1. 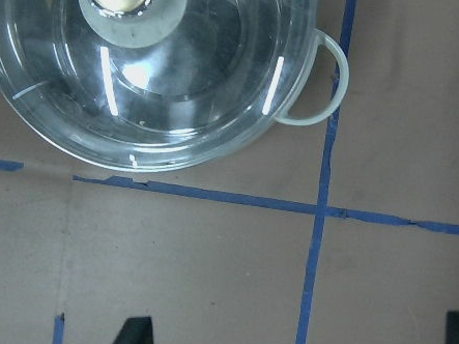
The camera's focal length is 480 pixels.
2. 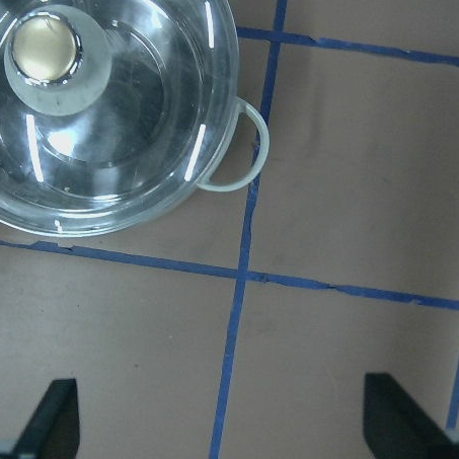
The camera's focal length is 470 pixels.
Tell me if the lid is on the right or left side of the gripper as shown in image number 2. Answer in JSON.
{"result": "left"}
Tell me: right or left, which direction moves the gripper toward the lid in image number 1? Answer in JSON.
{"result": "left"}
